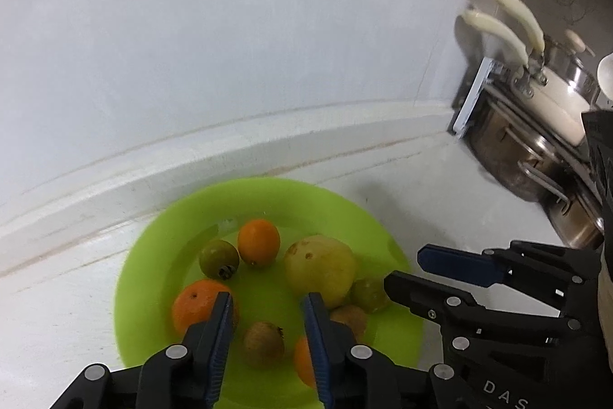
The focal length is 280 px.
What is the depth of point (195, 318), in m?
0.150
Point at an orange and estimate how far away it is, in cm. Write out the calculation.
Location: (258, 241)
Endpoints: (257, 266), (259, 219)
Apparent span = √((259 - 257)² + (266 - 219)²) = 47 px
True span ≈ 3.4 cm
Distance from the camera = focal length · true span / apparent span = 280 · 3.4 / 47 = 20.3 cm
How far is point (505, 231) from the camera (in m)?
0.275
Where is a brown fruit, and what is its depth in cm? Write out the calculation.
Location: (263, 342)
Endpoints: (242, 344), (284, 344)
Apparent span = 284 - 242 = 42 px
True span ≈ 2.5 cm
Distance from the camera = focal length · true span / apparent span = 280 · 2.5 / 42 = 16.7 cm
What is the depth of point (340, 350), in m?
0.074
